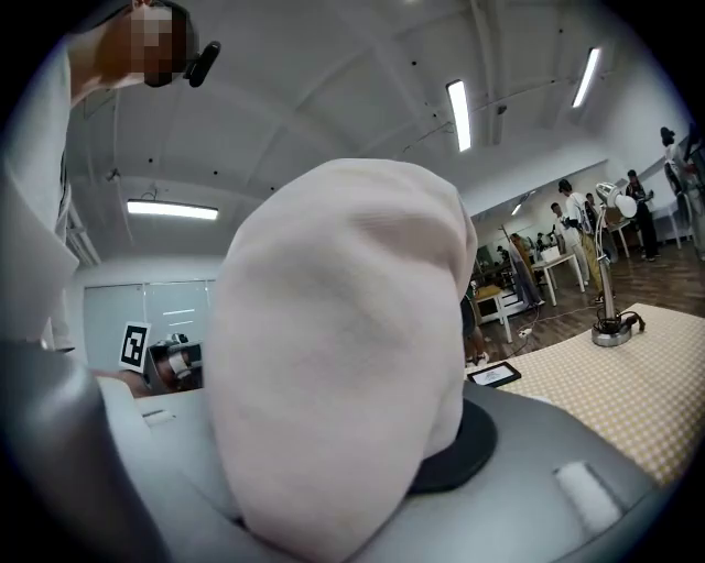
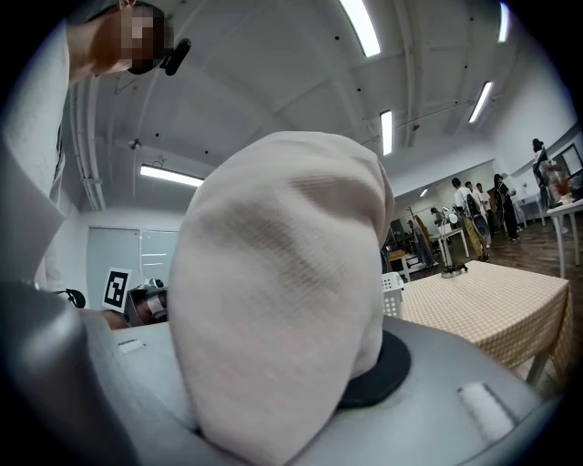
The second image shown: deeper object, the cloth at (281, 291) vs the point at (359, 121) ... the point at (359, 121)
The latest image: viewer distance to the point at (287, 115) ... 209 cm
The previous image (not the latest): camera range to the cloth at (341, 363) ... 9 cm
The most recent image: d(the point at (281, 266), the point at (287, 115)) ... 302 cm
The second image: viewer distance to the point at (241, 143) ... 244 cm
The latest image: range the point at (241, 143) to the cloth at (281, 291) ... 322 cm
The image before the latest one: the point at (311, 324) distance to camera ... 9 cm
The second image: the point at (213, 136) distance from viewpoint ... 206 cm
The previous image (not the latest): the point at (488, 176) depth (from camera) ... 241 cm
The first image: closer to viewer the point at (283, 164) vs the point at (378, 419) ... the point at (378, 419)
